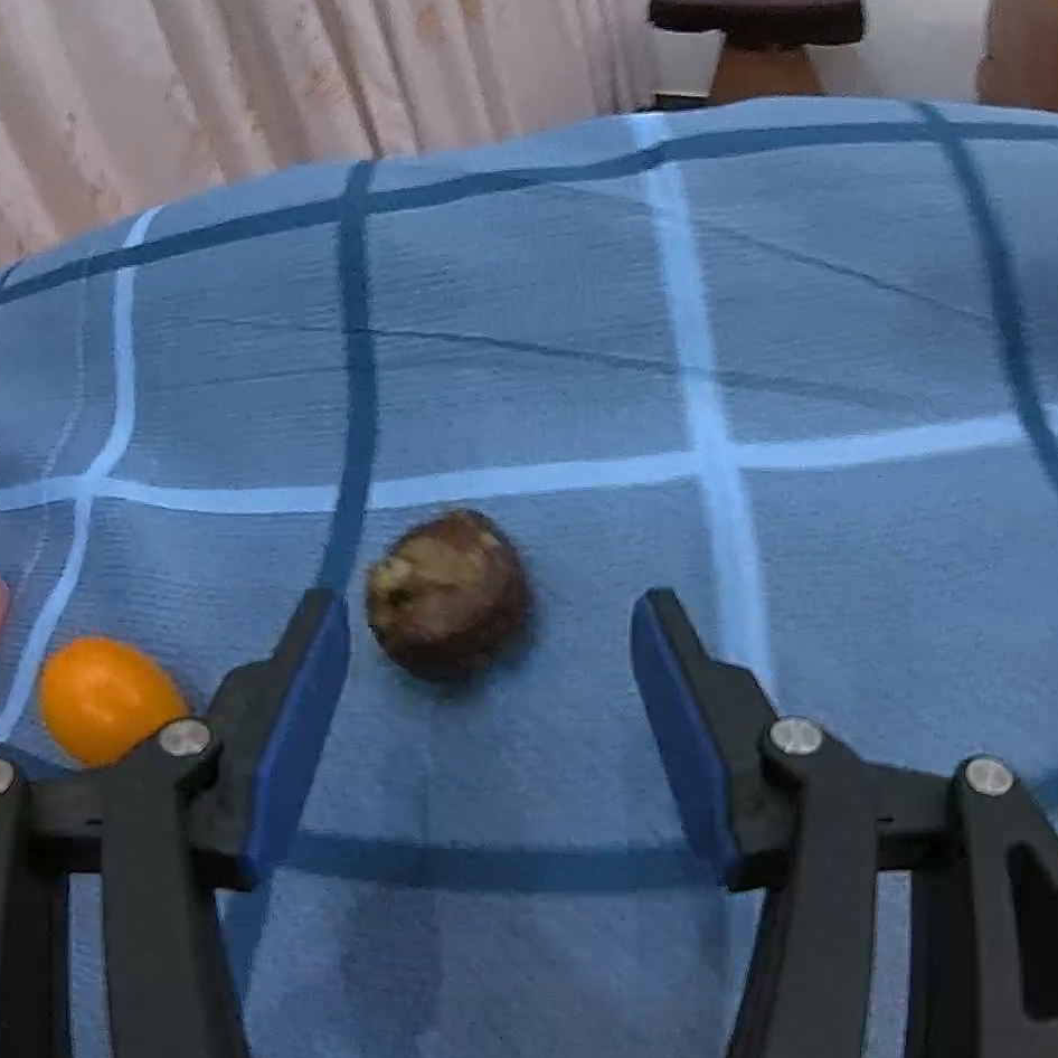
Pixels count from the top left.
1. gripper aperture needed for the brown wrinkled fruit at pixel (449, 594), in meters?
0.037
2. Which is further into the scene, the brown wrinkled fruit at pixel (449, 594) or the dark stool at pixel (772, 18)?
dark stool
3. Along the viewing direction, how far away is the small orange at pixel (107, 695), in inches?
5.4
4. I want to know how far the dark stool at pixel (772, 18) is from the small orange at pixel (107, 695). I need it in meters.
1.885
